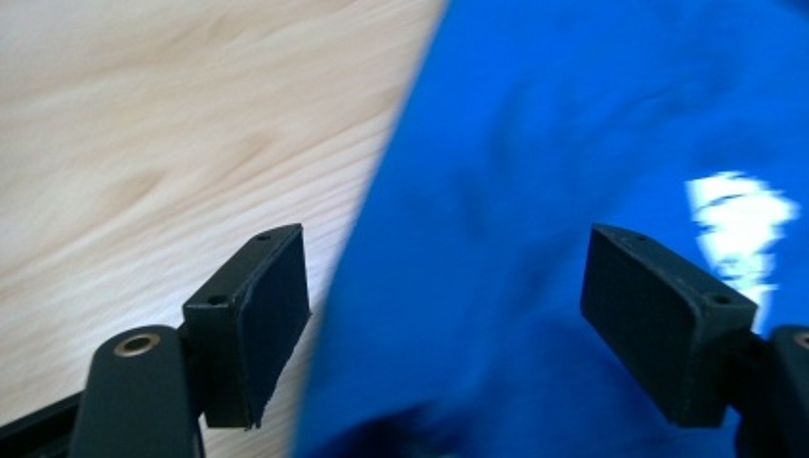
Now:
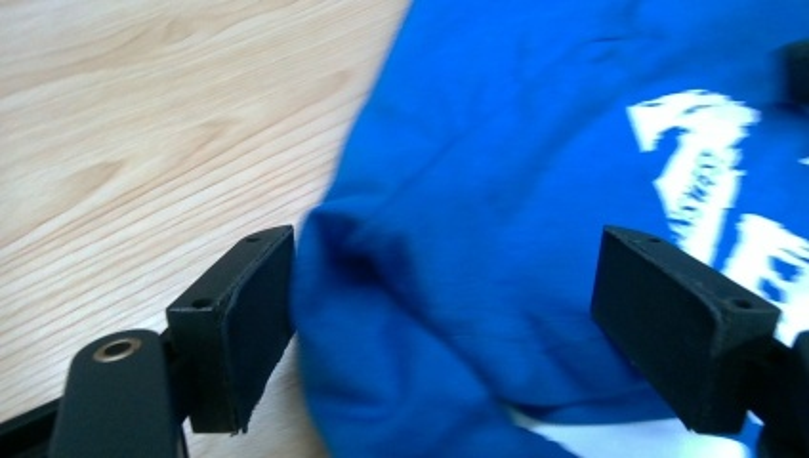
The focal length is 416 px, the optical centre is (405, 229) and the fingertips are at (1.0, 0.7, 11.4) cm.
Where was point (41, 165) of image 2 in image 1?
[80, 173]
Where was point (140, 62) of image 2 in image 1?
[184, 64]
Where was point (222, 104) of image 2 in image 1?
[266, 116]
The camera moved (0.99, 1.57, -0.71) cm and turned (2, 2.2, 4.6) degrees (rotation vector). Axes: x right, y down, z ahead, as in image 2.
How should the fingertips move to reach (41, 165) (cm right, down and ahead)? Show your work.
Match in image 1: (80, 173)
Lens distortion: small
Without the rotation = (80, 173) rotated by (-2, -2.2, -4.6) degrees = (52, 214)
Disparity in y = 214 - 165 = 49 px
Pixels from centre = 214 - 229 = -15 px
Depth = (focal length * move down - pixels from centre * move ahead) / disparity = (416 * 1.57 - (-15) * (-0.71)) / 49 = (653.12 - 10.65) / 49 = 642.47 / 49 = 13.1 cm
Right of the camera ~ -11.6 cm
Down from the camera ~ -2.1 cm
From the fingertips = (right, down, depth) - fingertips = (-11.6, -2.1, 13.1) - (1.0, 0.7, 11.4) = (-12.6, -2.8, 1.7) cm
Would the fingertips close on that exact spot? no
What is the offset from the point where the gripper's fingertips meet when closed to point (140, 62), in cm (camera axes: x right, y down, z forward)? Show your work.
Match in image 1: (184, 64)
Lens distortion: small
Without the rotation = (184, 64) rotated by (-2, -2.2, -4.6) degrees = (154, 96)
Disparity in y = 96 - 62 = 34 px
Pixels from centre = 96 - 229 = -133 px
Depth = (focal length * move down - pixels from centre * move ahead) / disparity = (416 * 1.57 - (-133) * (-0.71)) / 34 = (653.12 - 94.43) / 34 = 558.69 / 34 = 16.4 cm
Right of the camera ~ -10.6 cm
Down from the camera ~ -6.7 cm
From the fingertips = (right, down, depth) - fingertips = (-10.6, -6.7, 16.4) - (1.0, 0.7, 11.4) = (-11.6, -7.4, 5.0) cm
Would the fingertips close on that exact spot? no
